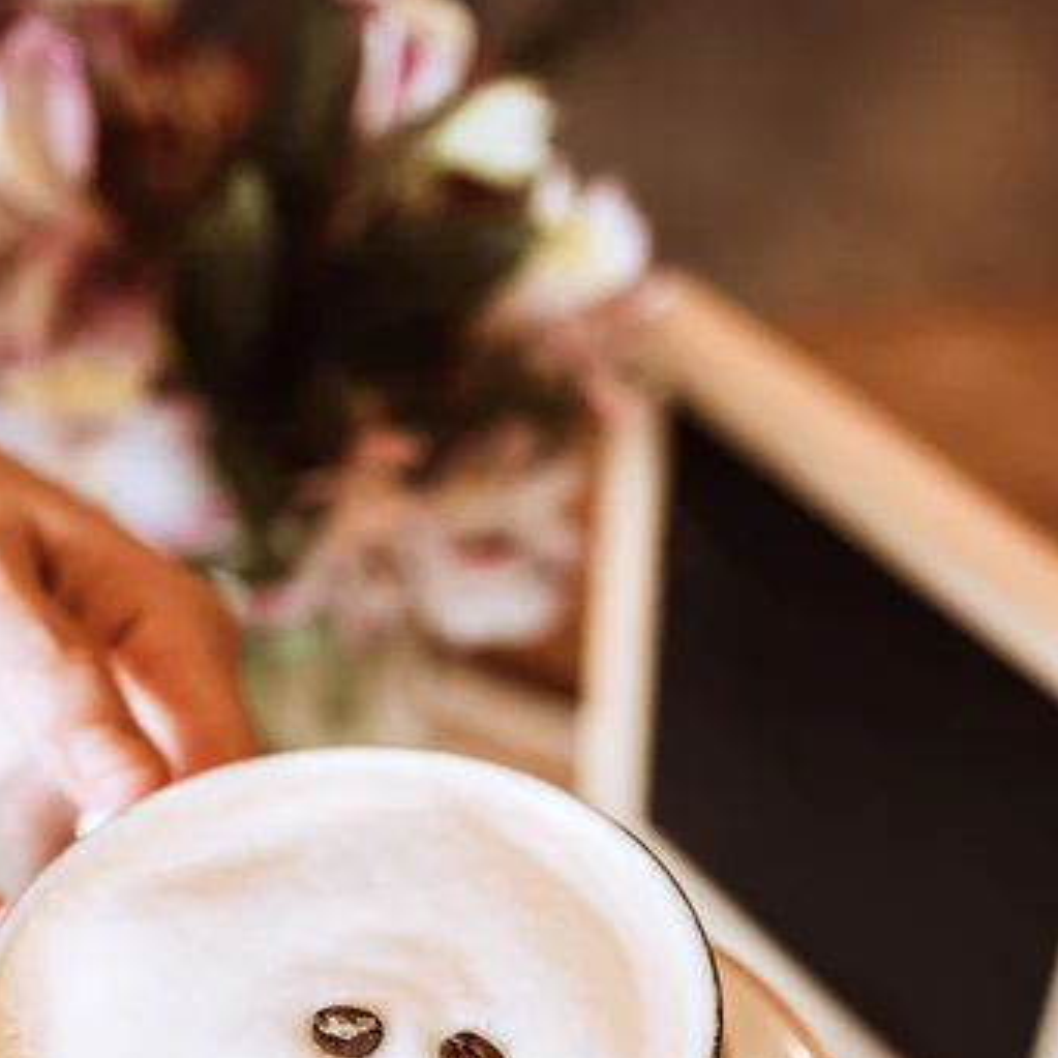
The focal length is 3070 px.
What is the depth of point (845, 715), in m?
0.659
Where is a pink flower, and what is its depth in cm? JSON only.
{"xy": [122, 463], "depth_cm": 65.9}
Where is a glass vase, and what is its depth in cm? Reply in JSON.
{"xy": [333, 687], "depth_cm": 75.2}
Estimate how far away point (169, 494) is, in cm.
66.4
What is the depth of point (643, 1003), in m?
0.457
